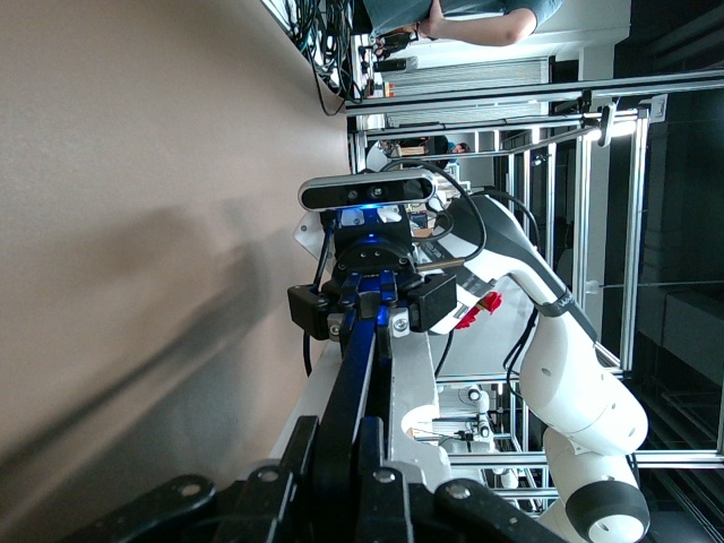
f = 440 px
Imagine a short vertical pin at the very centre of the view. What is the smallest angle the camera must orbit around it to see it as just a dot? Around 83 deg
